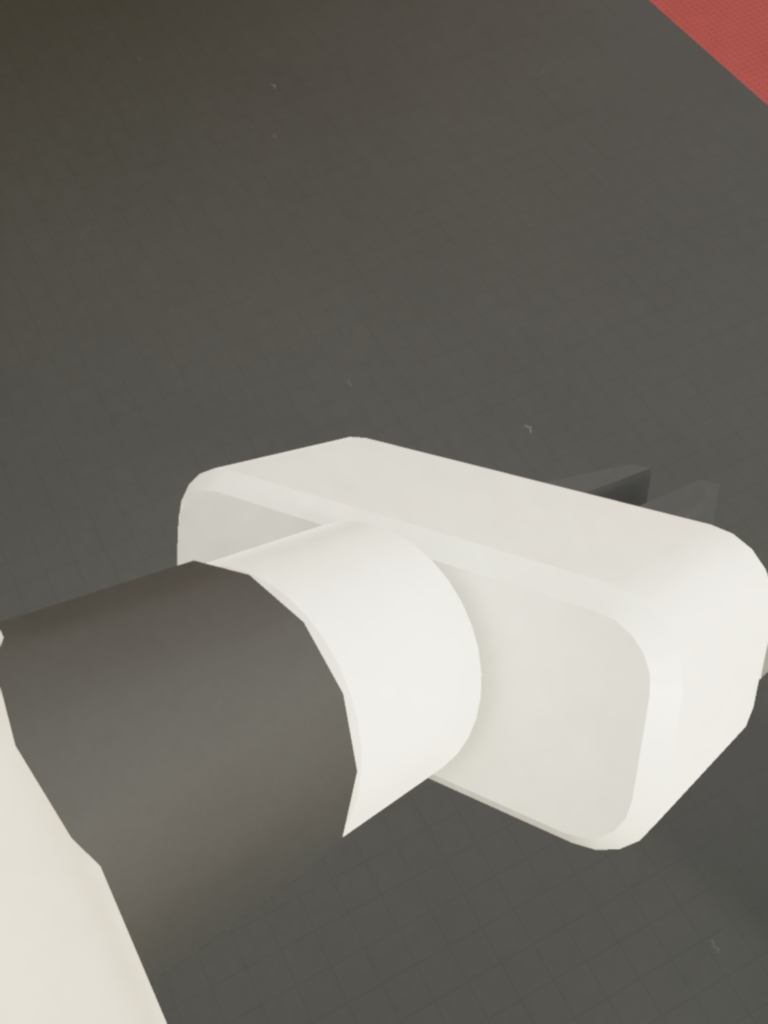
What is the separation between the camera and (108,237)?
0.55 metres

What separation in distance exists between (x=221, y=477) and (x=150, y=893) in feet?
0.36

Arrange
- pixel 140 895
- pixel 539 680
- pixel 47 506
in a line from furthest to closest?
1. pixel 47 506
2. pixel 539 680
3. pixel 140 895

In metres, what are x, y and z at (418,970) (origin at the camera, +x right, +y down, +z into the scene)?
(0.011, 0.152, 0.356)

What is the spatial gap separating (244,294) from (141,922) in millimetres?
427

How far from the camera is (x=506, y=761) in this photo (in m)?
0.19

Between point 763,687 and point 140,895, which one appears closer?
point 140,895

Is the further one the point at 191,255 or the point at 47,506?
the point at 191,255

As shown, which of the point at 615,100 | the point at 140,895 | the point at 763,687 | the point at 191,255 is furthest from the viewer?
the point at 615,100

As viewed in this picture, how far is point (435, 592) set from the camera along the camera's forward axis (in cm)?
18.2

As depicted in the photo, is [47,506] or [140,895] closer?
[140,895]

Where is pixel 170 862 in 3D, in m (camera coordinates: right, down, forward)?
(-0.025, 0.042, 0.128)

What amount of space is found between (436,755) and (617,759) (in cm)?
3.0

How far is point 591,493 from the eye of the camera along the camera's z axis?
0.942ft

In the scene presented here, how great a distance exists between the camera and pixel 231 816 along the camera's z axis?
0.446ft

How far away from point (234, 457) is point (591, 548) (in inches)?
11.73

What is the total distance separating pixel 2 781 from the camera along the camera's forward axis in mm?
110

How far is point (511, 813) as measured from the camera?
0.638 ft

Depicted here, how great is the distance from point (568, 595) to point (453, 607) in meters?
0.02

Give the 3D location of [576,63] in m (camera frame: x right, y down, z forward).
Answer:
(0.110, -0.255, 0.611)

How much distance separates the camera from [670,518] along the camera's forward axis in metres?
0.21

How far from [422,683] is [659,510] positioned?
0.12 meters

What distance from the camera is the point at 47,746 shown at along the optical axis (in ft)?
0.40
